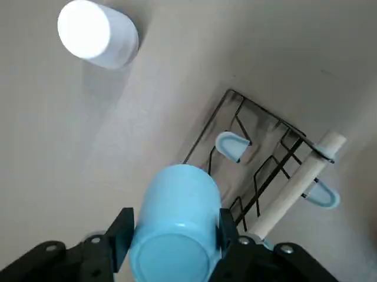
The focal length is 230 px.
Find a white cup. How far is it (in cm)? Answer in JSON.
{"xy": [96, 34], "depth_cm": 23.6}
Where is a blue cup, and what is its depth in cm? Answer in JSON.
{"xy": [174, 236], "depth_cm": 12.4}
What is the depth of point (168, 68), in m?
0.320
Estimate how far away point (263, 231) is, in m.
0.182
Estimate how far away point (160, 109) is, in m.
0.337
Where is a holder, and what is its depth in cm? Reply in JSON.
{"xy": [269, 170], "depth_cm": 35.4}
